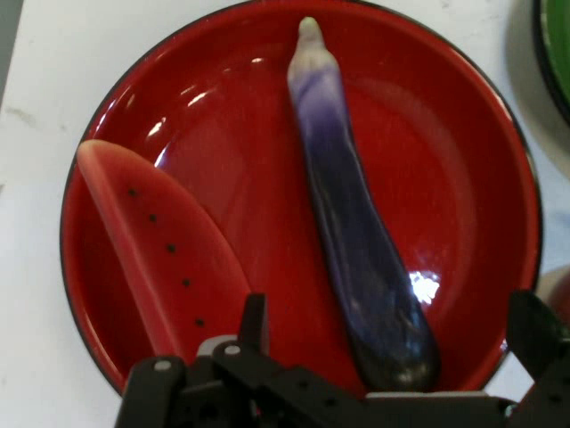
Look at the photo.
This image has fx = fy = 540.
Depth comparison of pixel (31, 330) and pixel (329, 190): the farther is pixel (31, 330).
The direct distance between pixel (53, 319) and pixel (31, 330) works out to 1.4 centimeters.
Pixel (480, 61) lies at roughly 31.6 centimeters from the camera.
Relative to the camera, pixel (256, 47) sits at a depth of 32.0 centimeters.
